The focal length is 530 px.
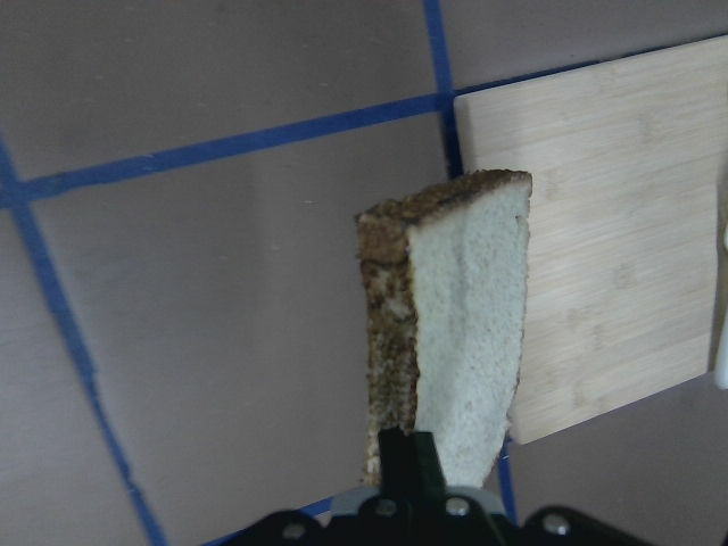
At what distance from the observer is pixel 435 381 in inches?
6.39

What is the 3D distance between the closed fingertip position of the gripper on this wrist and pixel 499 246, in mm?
81

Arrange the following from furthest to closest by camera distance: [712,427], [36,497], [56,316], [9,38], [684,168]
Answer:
[712,427], [684,168], [36,497], [56,316], [9,38]

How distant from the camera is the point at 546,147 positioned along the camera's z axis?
0.319 meters

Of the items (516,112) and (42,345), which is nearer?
(42,345)

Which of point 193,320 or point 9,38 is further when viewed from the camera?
point 193,320

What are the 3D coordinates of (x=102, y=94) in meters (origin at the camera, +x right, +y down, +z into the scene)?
(-0.134, -0.087, 0.261)

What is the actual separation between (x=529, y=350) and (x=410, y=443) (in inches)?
8.91

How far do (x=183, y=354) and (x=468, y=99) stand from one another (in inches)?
8.70

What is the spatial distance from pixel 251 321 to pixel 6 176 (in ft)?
0.472

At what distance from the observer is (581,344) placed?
0.362m

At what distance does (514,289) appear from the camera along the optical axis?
20.3 cm

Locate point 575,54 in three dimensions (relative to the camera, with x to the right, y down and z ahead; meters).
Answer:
(0.126, -0.133, 0.325)

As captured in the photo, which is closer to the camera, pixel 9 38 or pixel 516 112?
pixel 9 38

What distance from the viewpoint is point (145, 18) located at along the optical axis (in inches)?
10.17

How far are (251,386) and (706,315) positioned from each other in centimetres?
33.2

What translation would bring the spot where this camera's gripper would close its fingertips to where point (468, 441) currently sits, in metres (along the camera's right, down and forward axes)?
(0.024, 0.002, 0.030)

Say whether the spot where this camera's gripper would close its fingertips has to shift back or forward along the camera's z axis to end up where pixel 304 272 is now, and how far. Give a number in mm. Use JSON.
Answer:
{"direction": "forward", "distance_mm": 152}

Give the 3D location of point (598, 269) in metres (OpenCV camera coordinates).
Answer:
(0.150, 0.000, 0.345)

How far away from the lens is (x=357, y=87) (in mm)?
295

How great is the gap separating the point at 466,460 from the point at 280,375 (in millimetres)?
161

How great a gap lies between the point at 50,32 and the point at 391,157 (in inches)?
7.17

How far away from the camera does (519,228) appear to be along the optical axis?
198 mm

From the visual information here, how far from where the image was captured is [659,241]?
357 millimetres

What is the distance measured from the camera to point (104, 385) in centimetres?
29.6

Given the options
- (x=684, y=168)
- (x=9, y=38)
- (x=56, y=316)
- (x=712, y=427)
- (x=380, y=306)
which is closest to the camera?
(x=380, y=306)

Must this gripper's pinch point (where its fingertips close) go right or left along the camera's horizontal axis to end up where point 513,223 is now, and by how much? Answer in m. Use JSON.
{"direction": "right", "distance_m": 0.042}
